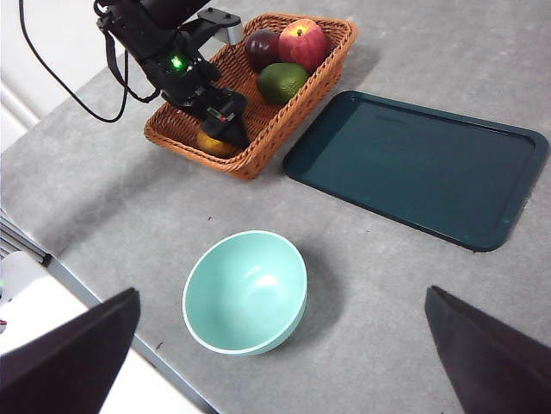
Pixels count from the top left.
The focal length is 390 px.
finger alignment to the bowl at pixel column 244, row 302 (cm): left: 4.0 and down: 16.4
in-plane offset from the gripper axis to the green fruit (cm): left: 0.3 and up: 3.9
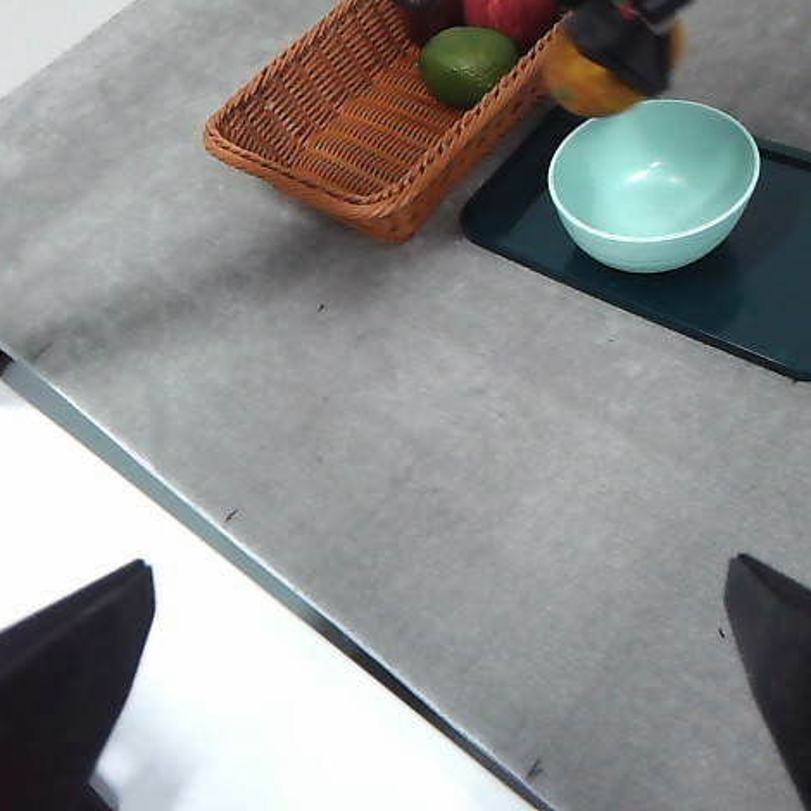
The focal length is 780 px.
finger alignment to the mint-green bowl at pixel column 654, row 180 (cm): right: 14.1 and up: 1.8
